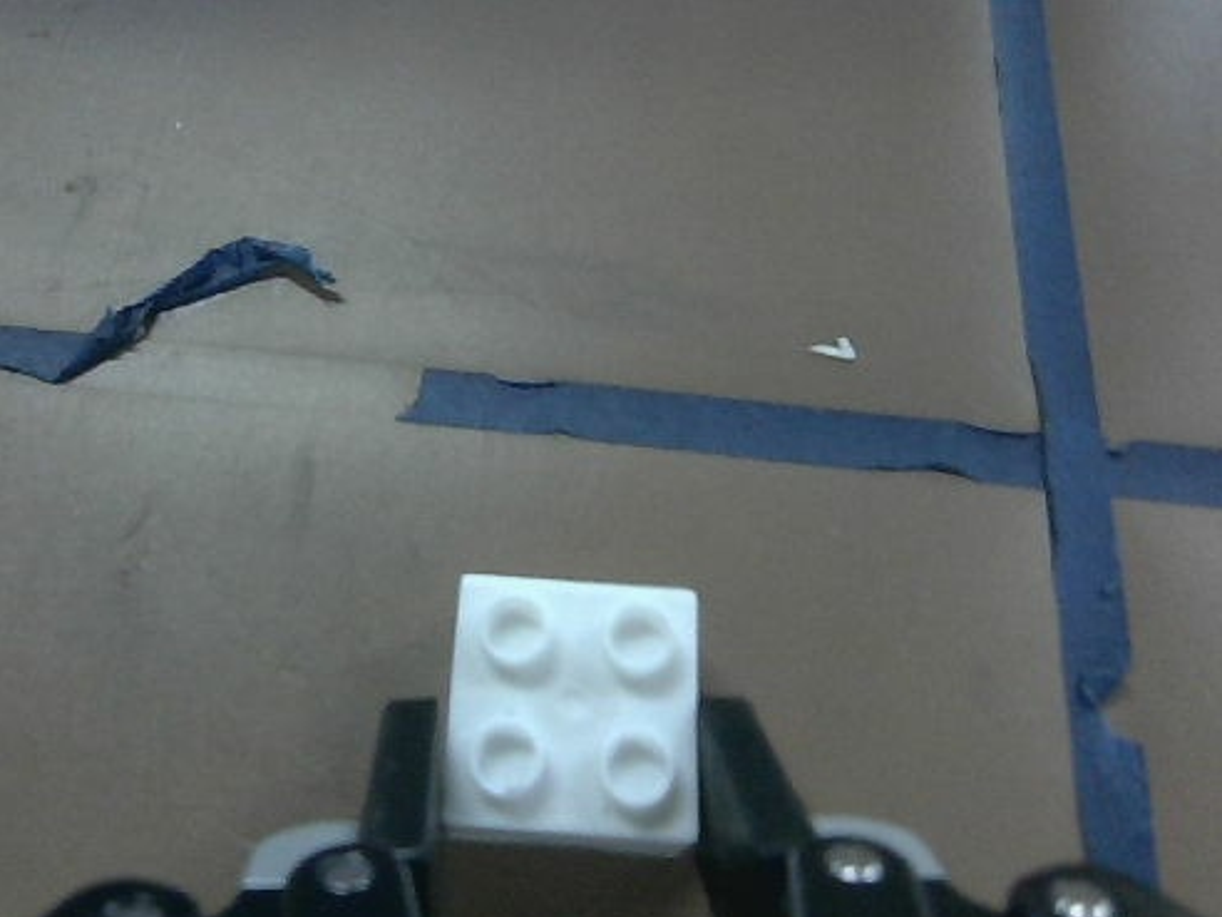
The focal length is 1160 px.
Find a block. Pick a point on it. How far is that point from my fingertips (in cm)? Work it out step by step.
Where the fingertips would meet: pixel (564, 771), depth ≈ 16.0 cm
Block: pixel (577, 677), depth ≈ 14.4 cm
Ahead = object depth − fingertip depth = 14.4 − 16.0 = -1.6 cm
Right of the fingertips ≈ 0.0 cm
Down from the fingertips ≈ -1.7 cm
Total distance = √(ahead² + right² + down²) = √((-1.6)² + 0.0² + (-1.7)²) = 2.3 cm
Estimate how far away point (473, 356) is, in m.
0.192
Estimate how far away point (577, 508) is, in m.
0.179
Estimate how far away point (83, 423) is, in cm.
18.9
